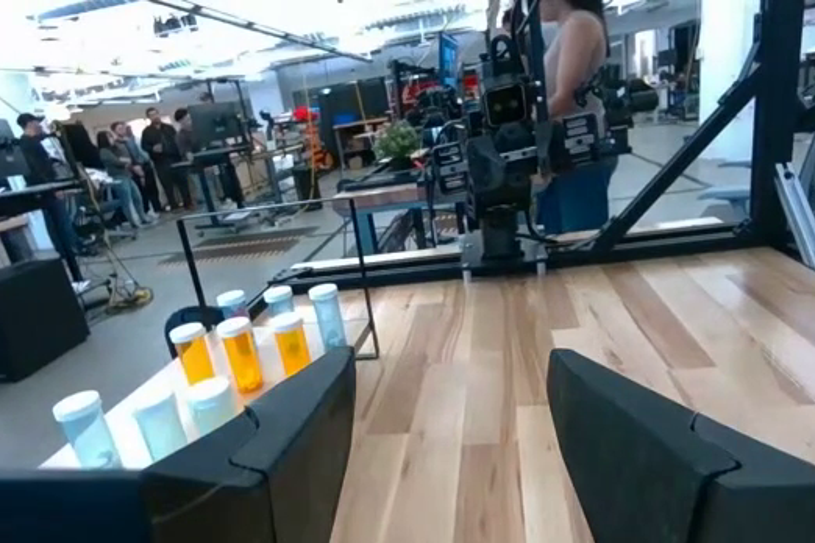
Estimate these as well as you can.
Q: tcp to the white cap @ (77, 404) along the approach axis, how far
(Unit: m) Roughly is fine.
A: about 0.19m
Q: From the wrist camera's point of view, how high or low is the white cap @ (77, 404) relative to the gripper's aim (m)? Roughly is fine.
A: down: 0.13m
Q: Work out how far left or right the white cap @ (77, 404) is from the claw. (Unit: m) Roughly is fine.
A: left: 0.24m
